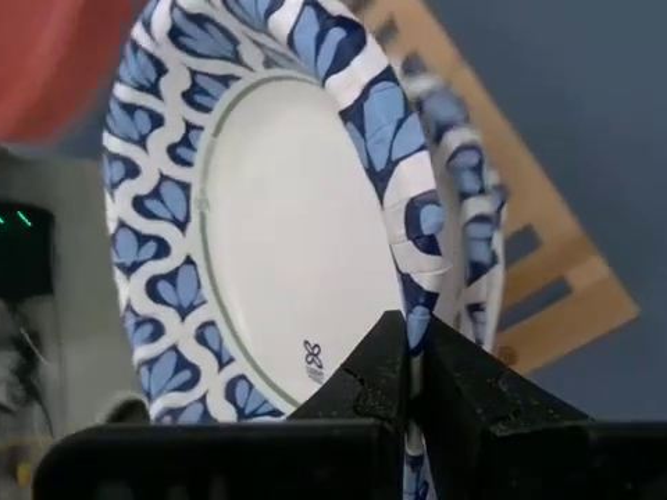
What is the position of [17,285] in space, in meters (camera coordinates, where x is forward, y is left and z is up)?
(2.088, 1.398, -0.158)

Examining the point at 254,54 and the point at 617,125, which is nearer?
the point at 254,54

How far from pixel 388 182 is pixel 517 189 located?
0.449ft

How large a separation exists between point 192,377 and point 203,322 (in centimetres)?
2.4

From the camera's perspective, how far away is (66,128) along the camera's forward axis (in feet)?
0.679

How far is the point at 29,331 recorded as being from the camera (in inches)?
80.12

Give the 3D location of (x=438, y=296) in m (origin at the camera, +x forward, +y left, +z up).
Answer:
(0.092, -0.022, -0.010)

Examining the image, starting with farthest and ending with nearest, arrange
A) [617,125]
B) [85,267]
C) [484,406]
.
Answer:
[85,267] → [617,125] → [484,406]

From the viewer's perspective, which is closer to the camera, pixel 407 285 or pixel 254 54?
pixel 407 285

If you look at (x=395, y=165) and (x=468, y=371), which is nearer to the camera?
(x=468, y=371)

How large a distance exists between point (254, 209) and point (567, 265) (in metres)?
0.138

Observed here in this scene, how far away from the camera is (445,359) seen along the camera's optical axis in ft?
0.253

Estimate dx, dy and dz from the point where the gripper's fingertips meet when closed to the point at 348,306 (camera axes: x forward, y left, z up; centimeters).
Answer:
(5.6, 1.3, -0.1)

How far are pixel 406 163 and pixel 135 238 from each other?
0.483 feet

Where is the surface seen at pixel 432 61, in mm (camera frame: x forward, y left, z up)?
(243, -55, 103)

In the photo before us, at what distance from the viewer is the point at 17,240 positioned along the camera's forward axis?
79.17 inches

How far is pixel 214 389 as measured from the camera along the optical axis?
197 millimetres

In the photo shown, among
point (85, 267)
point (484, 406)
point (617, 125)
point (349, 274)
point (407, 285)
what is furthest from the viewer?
point (85, 267)

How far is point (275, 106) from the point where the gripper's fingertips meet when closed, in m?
0.105

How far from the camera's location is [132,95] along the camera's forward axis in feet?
0.590

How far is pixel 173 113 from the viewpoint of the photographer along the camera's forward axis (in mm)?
187

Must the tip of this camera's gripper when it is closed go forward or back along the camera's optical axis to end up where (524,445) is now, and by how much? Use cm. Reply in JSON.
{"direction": "back", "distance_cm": 6.2}

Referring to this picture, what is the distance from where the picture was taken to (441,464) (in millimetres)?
79

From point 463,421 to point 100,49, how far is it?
20.4 centimetres

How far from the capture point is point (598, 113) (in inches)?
10.63

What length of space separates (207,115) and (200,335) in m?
0.095

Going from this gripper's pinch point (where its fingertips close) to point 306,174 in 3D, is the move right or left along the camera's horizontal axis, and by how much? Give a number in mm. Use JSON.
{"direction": "left", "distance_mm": 28}
